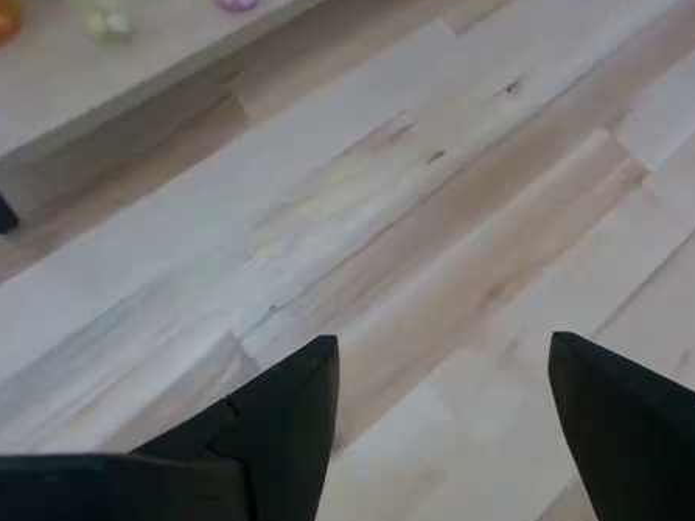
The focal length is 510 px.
What's the camera's distance to pixel [391, 310]? Use inches. Reply in plain English.

Looking through the camera, pixel [391, 310] is about 10.7 inches away.

Please report the distance between the lens and pixel [56, 131]. Use inches. Reply in plain English.

The estimated depth of pixel [56, 131] from the camera is 10.0 inches.

Please report the distance between the lens and pixel [596, 378]. Use inches. Reply in plain English.

From the lens, pixel [596, 378] is about 3.2 inches away.

I'd like to know the distance between pixel [56, 131] and pixel [108, 44]. Use inches. Reply in plain English.

The distance of pixel [56, 131] from pixel [108, 44] is about 2.1 inches.

How far from the camera would you say pixel [501, 512] is? Use inches. Reply in plain English.

The estimated depth of pixel [501, 512] from the camera is 9.3 inches.

What distance is pixel [307, 293] from the camera at? Use inches. Reply in plain English.

Looking through the camera, pixel [307, 293] is about 10.8 inches away.

Pixel [108, 44] is how far from the camera? Use inches. Reply in plain English.

The depth of pixel [108, 44] is 10.6 inches.

From where this photo was taken, how far away is pixel [271, 305]? Use inches. Reply in plain English.

In camera coordinates, pixel [271, 305] has a depth of 10.7 inches.

